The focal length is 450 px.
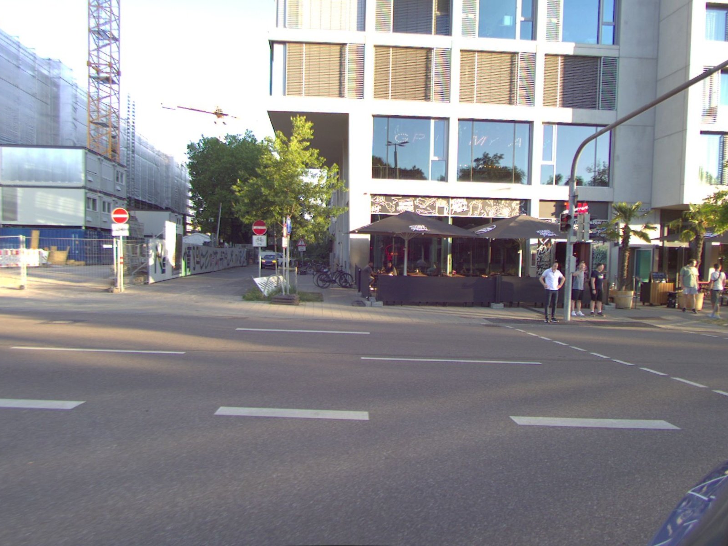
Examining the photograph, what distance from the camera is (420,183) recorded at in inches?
865

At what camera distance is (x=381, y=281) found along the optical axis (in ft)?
53.1

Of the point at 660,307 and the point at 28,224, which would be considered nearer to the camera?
the point at 660,307

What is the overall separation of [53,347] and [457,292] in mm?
12592

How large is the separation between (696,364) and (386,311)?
818 centimetres

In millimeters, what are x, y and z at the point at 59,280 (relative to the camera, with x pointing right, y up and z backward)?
(-13246, -326, -18993)

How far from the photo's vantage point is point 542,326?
1251cm

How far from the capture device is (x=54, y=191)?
31.9 meters

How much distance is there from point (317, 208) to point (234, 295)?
4.83m

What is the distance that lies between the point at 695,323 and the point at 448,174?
11671 millimetres

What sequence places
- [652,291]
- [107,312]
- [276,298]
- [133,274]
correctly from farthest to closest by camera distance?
[133,274] > [652,291] > [276,298] > [107,312]

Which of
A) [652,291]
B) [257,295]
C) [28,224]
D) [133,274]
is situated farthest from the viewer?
[28,224]

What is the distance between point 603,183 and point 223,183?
61887mm

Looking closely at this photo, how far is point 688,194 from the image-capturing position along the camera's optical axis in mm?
21327

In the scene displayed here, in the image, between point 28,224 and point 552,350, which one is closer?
point 552,350

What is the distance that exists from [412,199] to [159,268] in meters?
13.1

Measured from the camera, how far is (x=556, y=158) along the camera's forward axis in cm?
2288

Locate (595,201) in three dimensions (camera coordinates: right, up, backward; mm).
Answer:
(11572, 3445, -23229)

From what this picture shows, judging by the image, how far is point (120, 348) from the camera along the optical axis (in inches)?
289

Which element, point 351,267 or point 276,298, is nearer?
point 276,298

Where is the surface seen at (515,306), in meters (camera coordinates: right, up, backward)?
(5.44, -1.16, -16.66)

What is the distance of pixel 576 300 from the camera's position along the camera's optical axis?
15766mm

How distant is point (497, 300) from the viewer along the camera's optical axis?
16.7 m
